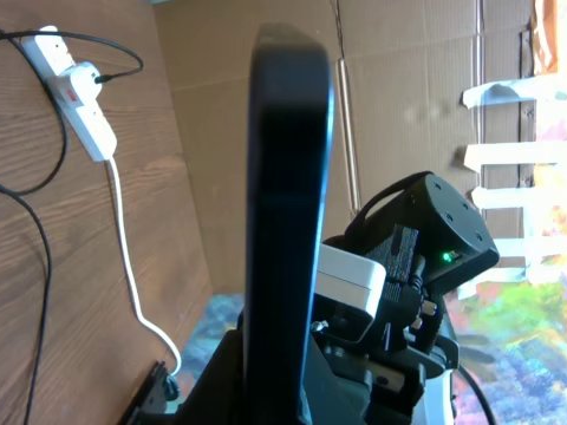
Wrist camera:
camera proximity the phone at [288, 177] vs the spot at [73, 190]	phone at [288, 177]
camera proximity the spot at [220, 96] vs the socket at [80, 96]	socket at [80, 96]
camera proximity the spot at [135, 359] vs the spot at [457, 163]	spot at [135, 359]
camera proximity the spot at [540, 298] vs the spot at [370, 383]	spot at [370, 383]
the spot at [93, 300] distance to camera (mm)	570
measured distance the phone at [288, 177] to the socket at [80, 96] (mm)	566
